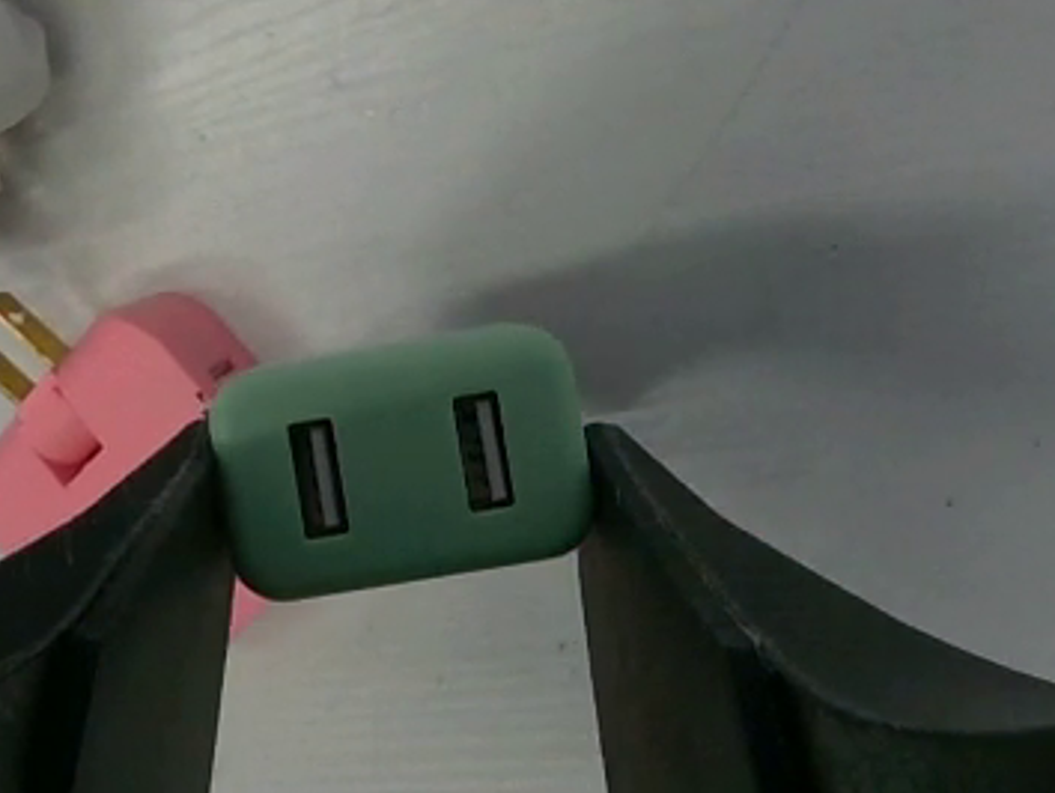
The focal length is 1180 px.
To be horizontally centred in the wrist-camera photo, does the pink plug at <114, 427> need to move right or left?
right
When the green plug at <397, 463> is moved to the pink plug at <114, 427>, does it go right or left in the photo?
left
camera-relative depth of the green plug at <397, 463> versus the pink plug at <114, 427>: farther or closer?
closer
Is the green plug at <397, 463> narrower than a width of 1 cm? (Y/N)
N
